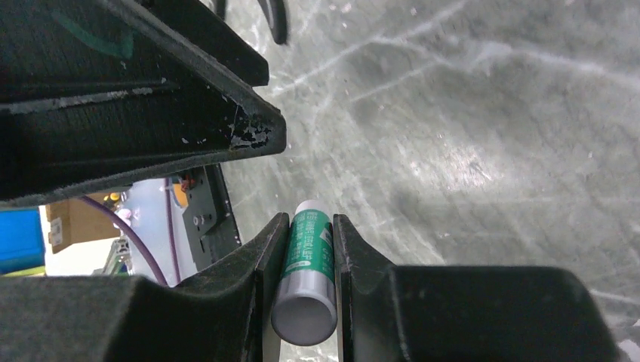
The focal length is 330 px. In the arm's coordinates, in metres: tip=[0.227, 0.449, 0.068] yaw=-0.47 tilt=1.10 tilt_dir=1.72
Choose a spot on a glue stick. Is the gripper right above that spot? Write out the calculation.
Glue stick: at (306, 275)
Where the gripper would land: (388, 208)
Gap right in the image ~ 0.035 m (measured in the arm's xy plane; from this camera angle, the point appears left of the landing spot)
Gap up in the image ~ -0.008 m
Image right, in the arm's axes = (cos(yaw), sin(yaw)) = (cos(-0.47), sin(-0.47)) = (0.892, -0.453)
Image up, in the arm's axes = (-sin(yaw), cos(yaw)) = (0.453, 0.892)
Move = gap right * image right + gap up * image up = 0.035 * (0.892, -0.453) + (-0.008) * (0.453, 0.892) = (0.028, -0.023) m
Target = tip + move = (0.227, 0.449) + (0.028, -0.023) = (0.255, 0.426) m
Length of the move = sqrt(0.028**2 + (-0.023)**2) = 0.036 m
Lined up (within 0.02 m)? 0.036 >= 0.02, so no
